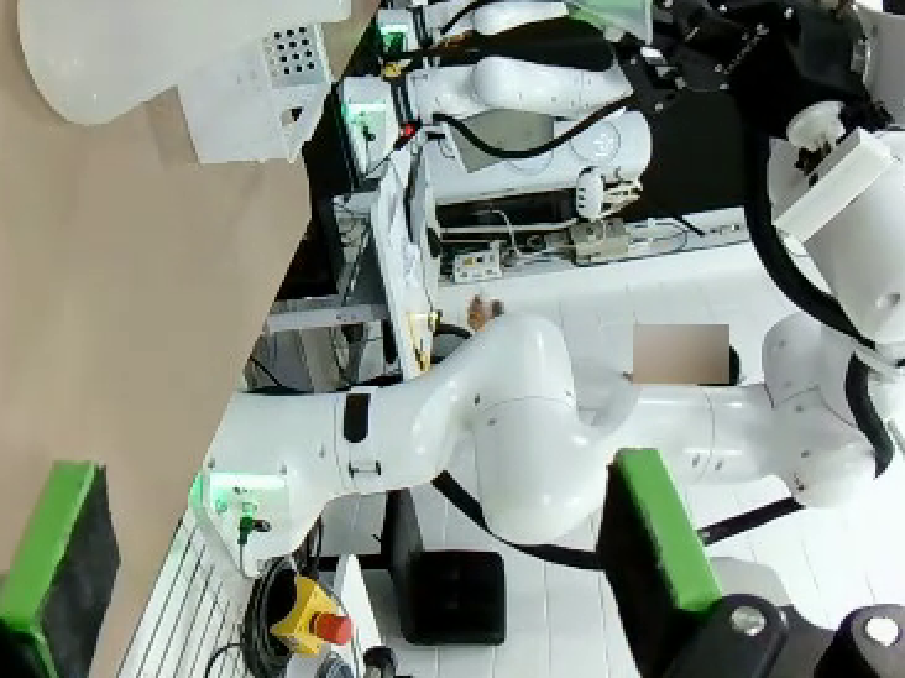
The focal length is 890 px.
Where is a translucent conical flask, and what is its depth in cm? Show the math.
Location: (122, 21)
Endpoints: (21, 35), (310, 24)
Span in the image = √((310 − 21)² + (35 − 24)²) = 289 px
Actual span ≈ 15.1 cm
Distance from the camera = focal length × actual span ÷ span in the image = 890 × 15.1 ÷ 289 = 46.5 cm
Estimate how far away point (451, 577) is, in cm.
302.6
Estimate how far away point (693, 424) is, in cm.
81.7
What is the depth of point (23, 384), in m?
0.401
